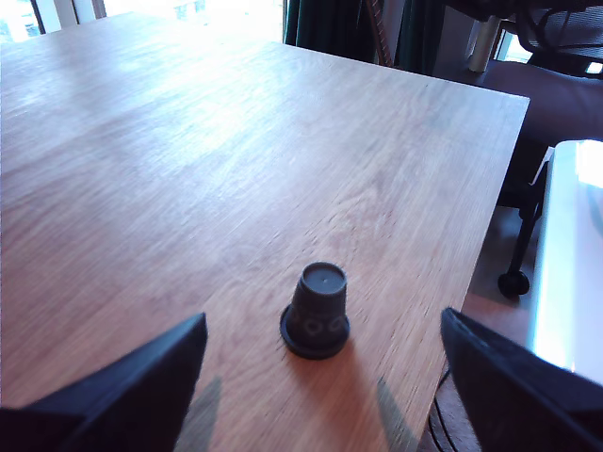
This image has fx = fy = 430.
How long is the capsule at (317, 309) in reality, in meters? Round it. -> Maybe 0.05 m.
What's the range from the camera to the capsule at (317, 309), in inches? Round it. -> It's about 8 in away.
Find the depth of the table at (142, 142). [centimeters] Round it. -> Roughly 37 cm from the viewpoint.
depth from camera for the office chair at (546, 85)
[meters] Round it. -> 1.07 m, roughly.
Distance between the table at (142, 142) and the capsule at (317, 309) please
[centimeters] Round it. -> Straight line: 25 cm.
